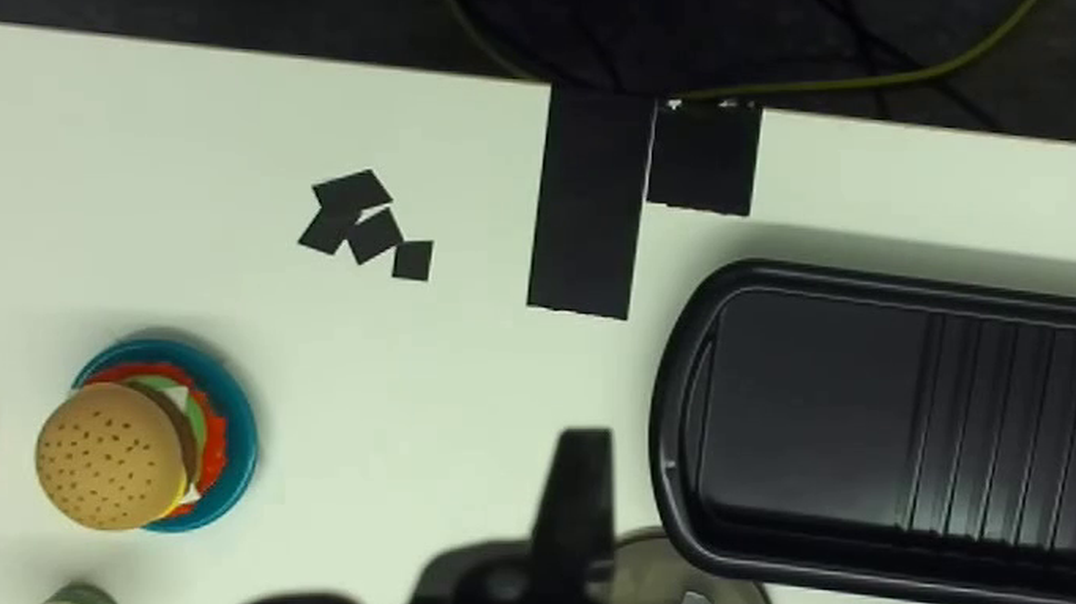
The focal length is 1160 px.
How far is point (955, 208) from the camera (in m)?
0.54
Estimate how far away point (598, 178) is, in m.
0.55
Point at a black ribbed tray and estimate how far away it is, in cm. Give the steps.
Location: (931, 439)
Edge pixels: (909, 599), (948, 284)
Apparent size = sqrt((948 - 909)**2 + (599 - 284)**2) = 317 px
True size ~ 15.0 cm
Depth = focal length * true size / apparent size = 1160 * 15.0 / 317 = 54.9 cm
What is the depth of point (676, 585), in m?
0.58
